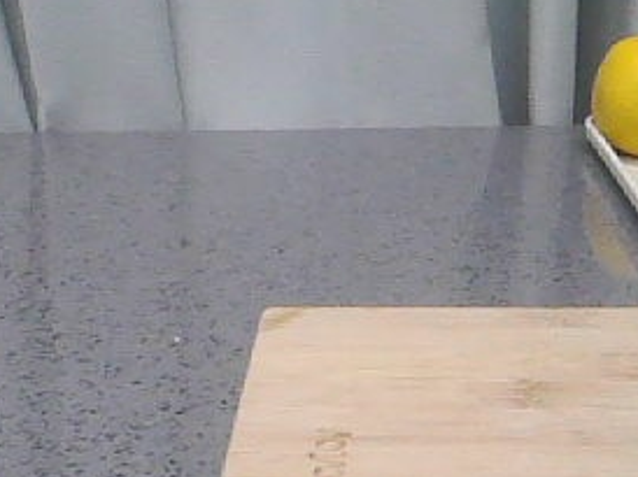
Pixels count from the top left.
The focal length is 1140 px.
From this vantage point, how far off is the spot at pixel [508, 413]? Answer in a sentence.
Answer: From where the picture was taken, the spot at pixel [508, 413] is about 30.4 cm away.
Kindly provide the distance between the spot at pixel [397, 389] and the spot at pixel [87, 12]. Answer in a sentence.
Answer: Measured point to point, the spot at pixel [397, 389] and the spot at pixel [87, 12] are 42.2 cm apart.
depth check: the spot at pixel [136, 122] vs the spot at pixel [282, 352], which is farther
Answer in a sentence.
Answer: Looking at the spot at pixel [136, 122] and the spot at pixel [282, 352], the one further back is the spot at pixel [136, 122].
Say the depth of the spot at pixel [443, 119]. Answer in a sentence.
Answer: The distance between the camera and the spot at pixel [443, 119] comes out to 69.7 cm.
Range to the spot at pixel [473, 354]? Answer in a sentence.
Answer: The z-distance from the camera to the spot at pixel [473, 354] is 33.9 cm.
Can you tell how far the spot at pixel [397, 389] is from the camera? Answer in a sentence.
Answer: The spot at pixel [397, 389] sits 31.8 cm from the camera.
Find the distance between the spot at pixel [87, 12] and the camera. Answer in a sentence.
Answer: The spot at pixel [87, 12] sits 67.0 cm from the camera.
